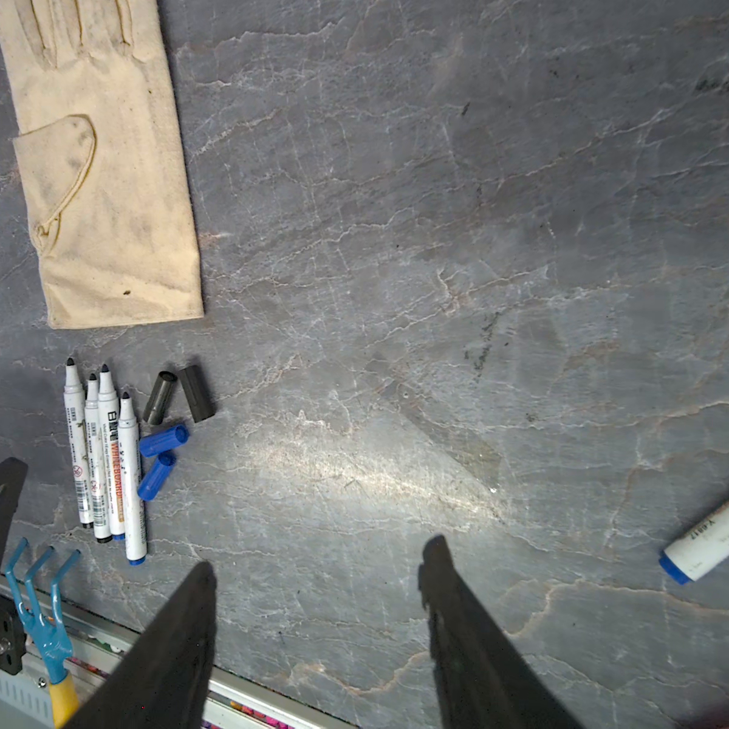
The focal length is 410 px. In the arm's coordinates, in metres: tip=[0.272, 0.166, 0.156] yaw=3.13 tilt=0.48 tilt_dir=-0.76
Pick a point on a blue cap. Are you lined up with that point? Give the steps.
Blue cap: at (163, 441)
Going straight down, the gripper lands at: (408, 408)
Error right in the picture ≈ -0.163 m
Error up in the picture ≈ -0.034 m
Picture right, in the arm's axes = (cos(yaw), sin(yaw)) = (cos(3.13), sin(3.13)) = (-1.000, 0.012)
Picture up, in the arm's axes = (-sin(yaw), cos(yaw)) = (-0.012, -1.000)
Move = error right · picture right + error up · picture up = -0.163 · (-1.000, 0.012) + (-0.034) · (-0.012, -1.000) = (0.163, 0.032) m
New position = tip + move = (0.272, 0.166) + (0.163, 0.032) = (0.435, 0.198) m
Distance to move = √(0.163² + 0.032²) = 0.166 m
Lined up (within 0.02 m)? 0.166 ≥ 0.02, so no
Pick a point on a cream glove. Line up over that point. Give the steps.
Cream glove: at (98, 143)
Going straight down, the gripper lands at: (408, 408)
Error right in the picture ≈ -0.204 m
Error up in the picture ≈ 0.151 m
Picture right, in the arm's axes = (cos(yaw), sin(yaw)) = (cos(3.13), sin(3.13)) = (-1.000, 0.012)
Picture up, in the arm's axes = (-sin(yaw), cos(yaw)) = (-0.012, -1.000)
Move = error right · picture right + error up · picture up = -0.204 · (-1.000, 0.012) + 0.151 · (-0.012, -1.000) = (0.202, -0.153) m
New position = tip + move = (0.272, 0.166) + (0.202, -0.153) = (0.474, 0.013) m
Distance to move = √(0.202² + (-0.153)²) = 0.253 m
Lined up before moving (within 0.02 m)? 0.253 ≥ 0.02, so no
